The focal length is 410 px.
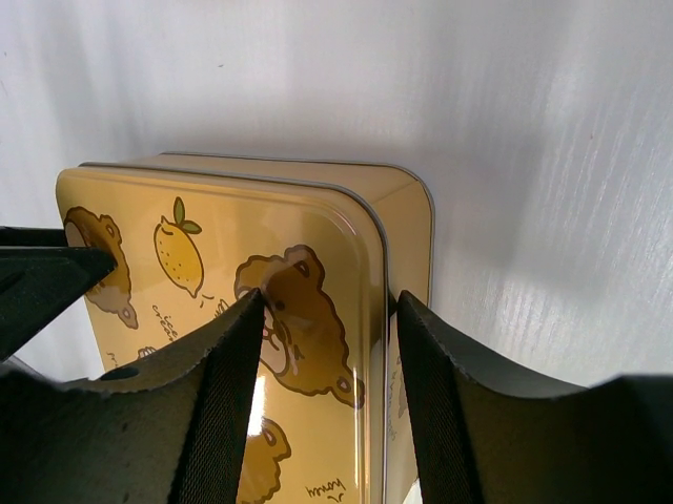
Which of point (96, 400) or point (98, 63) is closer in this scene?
point (96, 400)

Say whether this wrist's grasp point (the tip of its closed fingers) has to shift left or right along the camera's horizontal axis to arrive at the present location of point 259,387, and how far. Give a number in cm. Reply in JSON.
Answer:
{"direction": "left", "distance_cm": 3.0}

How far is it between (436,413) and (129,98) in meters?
0.247

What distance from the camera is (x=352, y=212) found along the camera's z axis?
0.124 metres

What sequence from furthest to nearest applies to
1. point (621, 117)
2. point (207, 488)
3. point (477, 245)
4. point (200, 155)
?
1. point (200, 155)
2. point (477, 245)
3. point (621, 117)
4. point (207, 488)

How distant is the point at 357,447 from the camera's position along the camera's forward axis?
0.493 feet

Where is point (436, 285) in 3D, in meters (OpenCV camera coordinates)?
(0.042, 0.014, 0.177)

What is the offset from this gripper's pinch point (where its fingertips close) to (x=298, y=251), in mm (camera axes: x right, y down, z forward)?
(-10, -18, -15)

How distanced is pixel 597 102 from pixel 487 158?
3.7 centimetres

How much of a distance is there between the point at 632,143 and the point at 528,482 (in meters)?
0.118

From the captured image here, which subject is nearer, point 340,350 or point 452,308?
point 340,350

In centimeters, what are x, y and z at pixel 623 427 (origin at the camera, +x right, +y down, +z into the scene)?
(2.5, 1.5, 3.6)

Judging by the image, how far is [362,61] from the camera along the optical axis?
0.162 meters

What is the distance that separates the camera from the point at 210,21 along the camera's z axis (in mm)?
194

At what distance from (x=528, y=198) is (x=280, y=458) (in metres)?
0.146

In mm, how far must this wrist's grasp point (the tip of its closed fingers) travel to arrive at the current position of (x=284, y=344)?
24

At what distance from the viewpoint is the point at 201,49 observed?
20.2cm

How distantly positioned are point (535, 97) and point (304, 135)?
96 millimetres

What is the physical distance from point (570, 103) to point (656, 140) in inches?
1.06

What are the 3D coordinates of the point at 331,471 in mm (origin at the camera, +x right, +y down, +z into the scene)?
(-3, 87, 162)

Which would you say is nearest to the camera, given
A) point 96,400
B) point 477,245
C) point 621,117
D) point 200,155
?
point 96,400

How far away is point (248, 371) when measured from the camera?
11.4cm

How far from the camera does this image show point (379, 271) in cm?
12.9

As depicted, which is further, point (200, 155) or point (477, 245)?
point (200, 155)

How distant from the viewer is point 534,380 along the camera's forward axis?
0.074m

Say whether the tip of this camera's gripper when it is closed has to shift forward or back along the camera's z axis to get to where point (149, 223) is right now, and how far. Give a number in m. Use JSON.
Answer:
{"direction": "forward", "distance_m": 0.024}

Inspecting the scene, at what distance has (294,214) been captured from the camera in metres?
0.130
